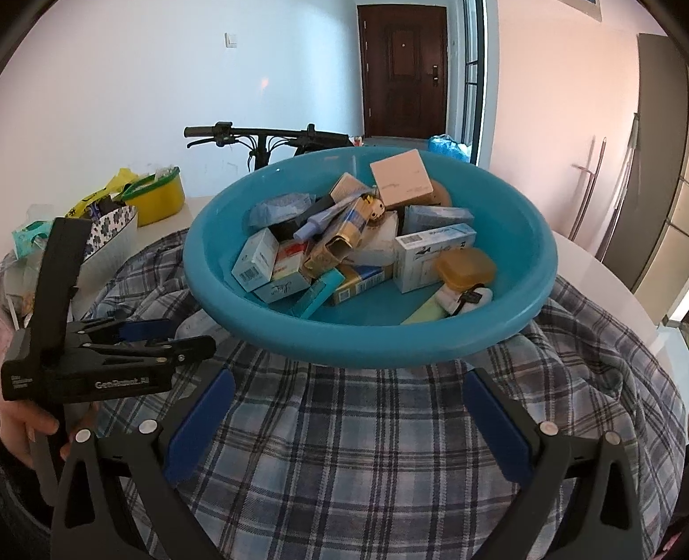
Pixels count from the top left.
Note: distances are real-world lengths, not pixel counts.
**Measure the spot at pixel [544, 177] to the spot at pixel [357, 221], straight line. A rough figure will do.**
148 cm

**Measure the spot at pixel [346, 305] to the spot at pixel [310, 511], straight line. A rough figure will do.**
19 cm

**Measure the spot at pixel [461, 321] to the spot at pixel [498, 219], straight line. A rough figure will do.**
19 cm

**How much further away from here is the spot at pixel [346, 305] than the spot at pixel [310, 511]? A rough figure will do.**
14 cm

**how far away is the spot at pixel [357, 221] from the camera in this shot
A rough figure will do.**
25 cm

